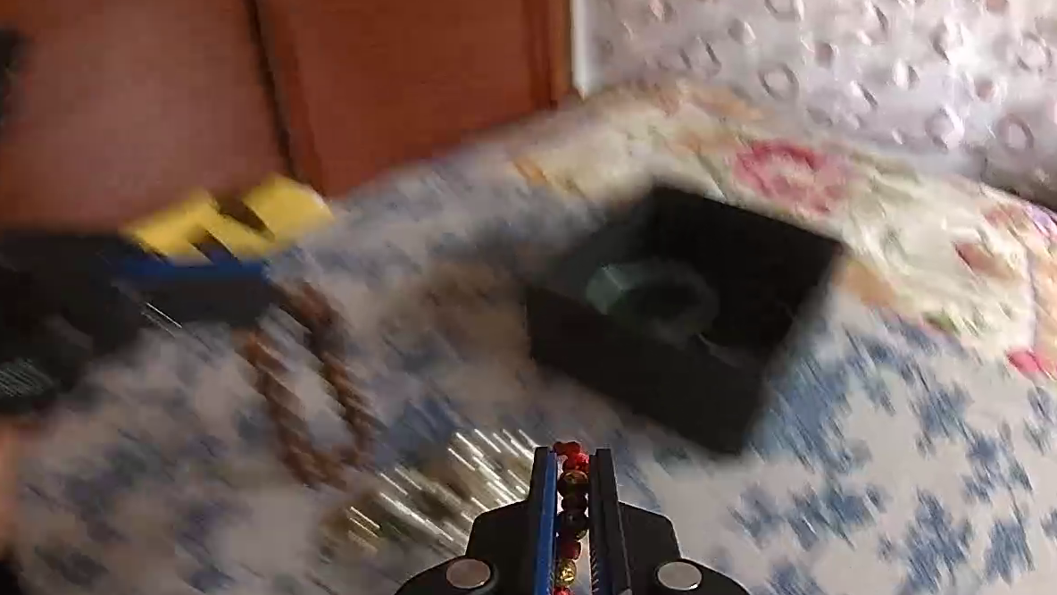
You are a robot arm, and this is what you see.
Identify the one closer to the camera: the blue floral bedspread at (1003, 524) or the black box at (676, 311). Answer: The blue floral bedspread.
